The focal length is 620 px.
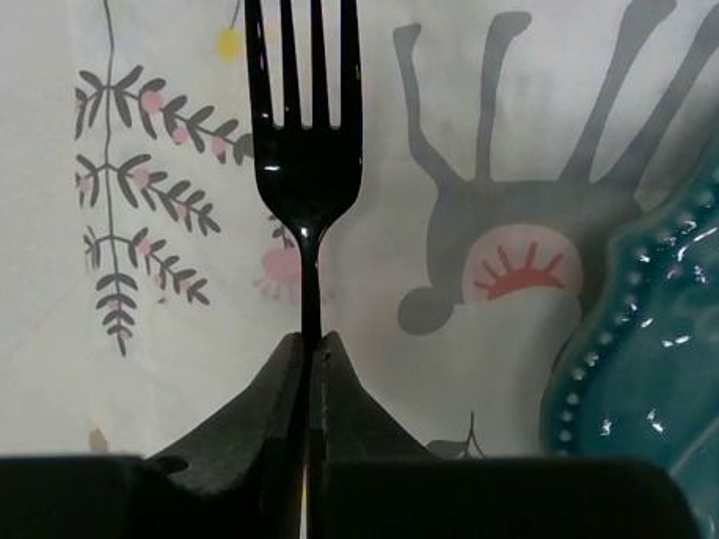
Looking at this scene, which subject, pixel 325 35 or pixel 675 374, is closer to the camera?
pixel 675 374

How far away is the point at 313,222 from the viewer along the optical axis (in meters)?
0.137

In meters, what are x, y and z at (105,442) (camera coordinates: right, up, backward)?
(-0.094, -0.064, -0.227)

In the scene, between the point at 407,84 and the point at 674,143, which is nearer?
the point at 674,143

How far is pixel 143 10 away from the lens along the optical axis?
0.576ft

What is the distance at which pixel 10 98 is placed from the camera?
0.210 m

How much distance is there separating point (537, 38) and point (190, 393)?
0.478 ft

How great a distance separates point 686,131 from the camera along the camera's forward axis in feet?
0.397

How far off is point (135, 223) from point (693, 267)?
0.156m

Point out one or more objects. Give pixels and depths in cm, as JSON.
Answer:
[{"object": "black fork", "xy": [295, 126], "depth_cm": 13.3}, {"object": "floral placemat", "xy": [459, 76], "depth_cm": 13.9}]

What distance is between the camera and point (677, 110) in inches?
4.77

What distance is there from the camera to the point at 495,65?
13.5 centimetres

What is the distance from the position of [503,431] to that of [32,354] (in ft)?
0.600

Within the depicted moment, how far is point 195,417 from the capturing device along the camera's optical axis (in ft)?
0.661

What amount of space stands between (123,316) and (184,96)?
7.9cm

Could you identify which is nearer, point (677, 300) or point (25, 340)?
point (677, 300)

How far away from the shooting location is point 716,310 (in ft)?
0.373

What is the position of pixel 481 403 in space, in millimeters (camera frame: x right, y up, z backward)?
(30, -33, -153)
